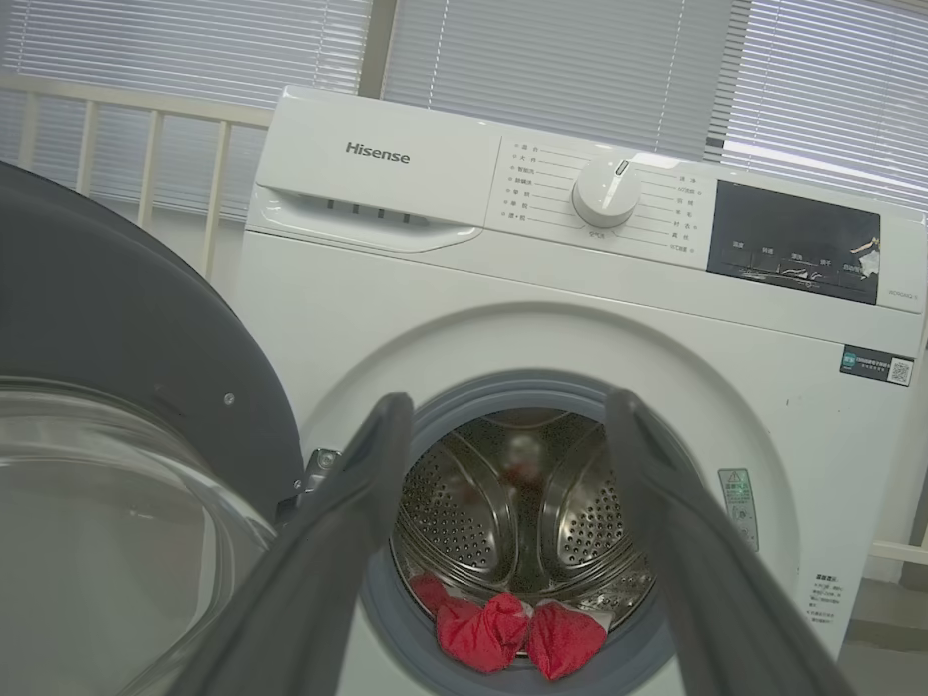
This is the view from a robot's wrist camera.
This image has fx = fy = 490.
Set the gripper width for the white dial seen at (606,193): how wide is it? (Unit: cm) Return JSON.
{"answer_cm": 5.6}
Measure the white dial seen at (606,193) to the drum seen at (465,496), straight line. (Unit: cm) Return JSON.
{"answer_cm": 56.7}
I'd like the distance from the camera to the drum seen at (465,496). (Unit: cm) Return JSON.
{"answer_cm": 78.8}
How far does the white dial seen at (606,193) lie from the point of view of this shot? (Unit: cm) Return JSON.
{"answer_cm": 39.9}
